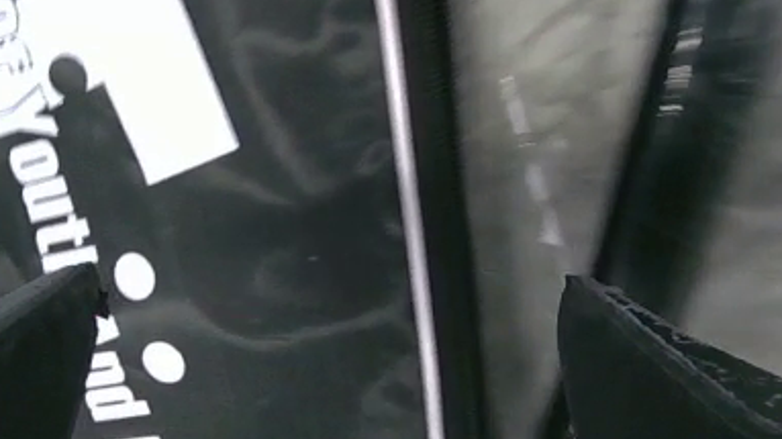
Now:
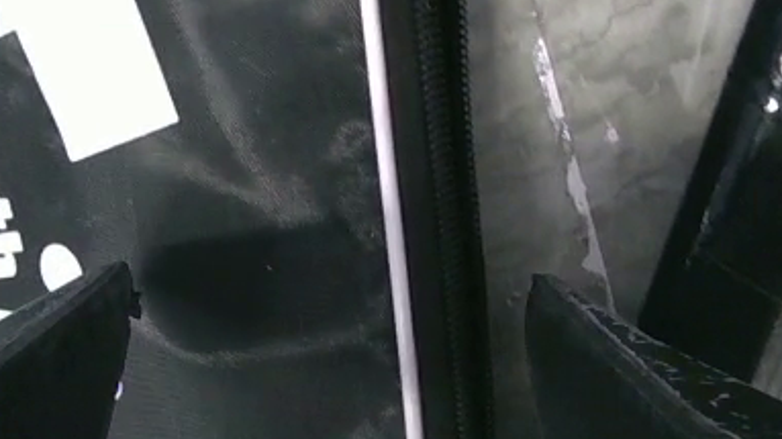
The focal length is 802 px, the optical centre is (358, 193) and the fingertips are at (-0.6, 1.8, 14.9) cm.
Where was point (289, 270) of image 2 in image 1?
[327, 261]
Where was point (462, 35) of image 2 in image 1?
[453, 76]
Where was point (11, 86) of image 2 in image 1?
[96, 127]
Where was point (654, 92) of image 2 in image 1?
[586, 111]
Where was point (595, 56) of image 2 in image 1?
[544, 87]
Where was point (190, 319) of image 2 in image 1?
[243, 308]
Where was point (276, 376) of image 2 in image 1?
[317, 342]
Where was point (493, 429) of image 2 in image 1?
[481, 373]
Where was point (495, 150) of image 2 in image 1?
[476, 159]
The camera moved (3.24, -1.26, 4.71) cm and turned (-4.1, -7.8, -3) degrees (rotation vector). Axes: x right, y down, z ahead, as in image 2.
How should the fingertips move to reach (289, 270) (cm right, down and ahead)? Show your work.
Same point in image 1: (327, 261)
Lens distortion: small
With the camera's turn undone = (327, 261) rotated by (4.1, 7.8, 3) degrees = (434, 205)
Parallax in x = 434 − 289 = 145 px
Pixels from centre = 434 − 358 = 76 px
Depth = (focal length × move right − pixels from centre × move ahead) ÷ parallax = (802 × 3.24 − 76 × 4.71) ÷ 145 = (2598.48 − 357.96) ÷ 145 = 2240.52 ÷ 145 = 15.5 cm
Right of the camera = (x − centre x) × depth ÷ focal length = (289 − 358) × 15.5 ÷ 802 = -1.3 cm
Down from the camera = (y − centre y) × depth ÷ focal length = (270 − 193) × 15.5 ÷ 802 = 1.5 cm
From the fingertips = (right, down, depth) − fingertips = (-1.3, 1.5, 15.5) − (-0.6, 1.8, 14.9) = (-0.7, -0.3, 0.6) cm
Between the fingers? maybe
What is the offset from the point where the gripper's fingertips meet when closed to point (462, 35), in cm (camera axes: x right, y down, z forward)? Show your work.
Same point in image 1: (453, 76)
Lens distortion: small
With the camera's turn undone = (453, 76) rotated by (4.1, 7.8, 3) degrees = (576, 21)
Parallax in x = 576 − 462 = 114 px
Pixels from centre = 576 − 358 = 218 px
Depth = (focal length × move right − pixels from centre × move ahead) ÷ parallax = (802 × 3.24 − 218 × 4.71) ÷ 114 = (2598.48 − 1026.78) ÷ 114 = 1571.7 ÷ 114 = 13.8 cm
Right of the camera = (x − centre x) × depth ÷ focal length = (462 − 358) × 13.8 ÷ 802 = 1.8 cm
Down from the camera = (y − centre y) × depth ÷ focal length = (35 − 193) × 13.8 ÷ 802 = -2.7 cm
From the fingertips = (right, down, depth) − fingertips = (1.8, -2.7, 13.8) − (-0.6, 1.8, 14.9) = (2.4, -4.5, -1.1) cm
Between the fingers? no
